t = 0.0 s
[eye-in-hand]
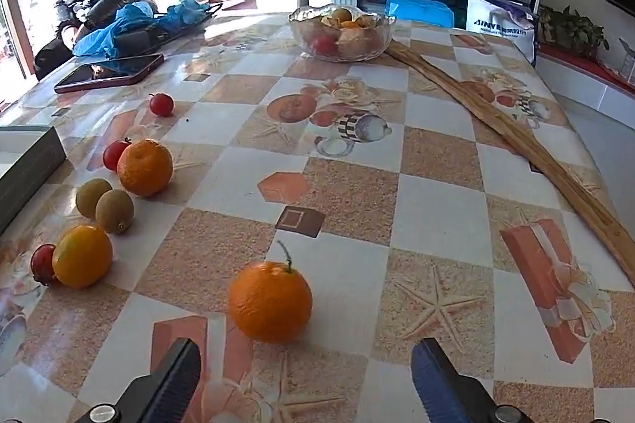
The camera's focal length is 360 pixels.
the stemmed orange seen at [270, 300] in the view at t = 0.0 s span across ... 3.4 centimetres
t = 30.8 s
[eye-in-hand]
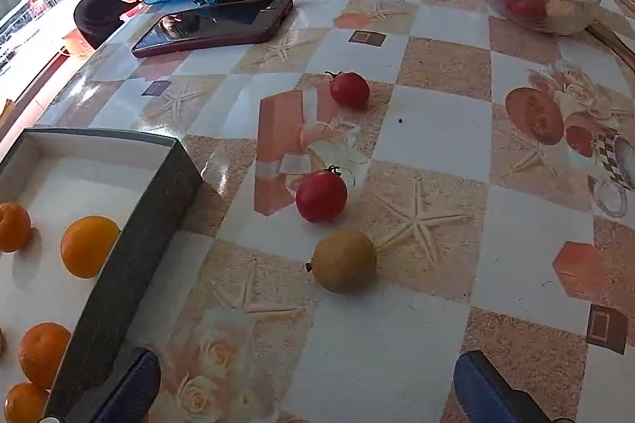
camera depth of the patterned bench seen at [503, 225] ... 14.9 centimetres
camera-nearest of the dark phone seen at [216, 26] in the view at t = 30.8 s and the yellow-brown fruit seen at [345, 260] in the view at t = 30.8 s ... the yellow-brown fruit
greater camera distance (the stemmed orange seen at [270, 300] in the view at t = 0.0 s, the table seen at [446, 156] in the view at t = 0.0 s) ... the table
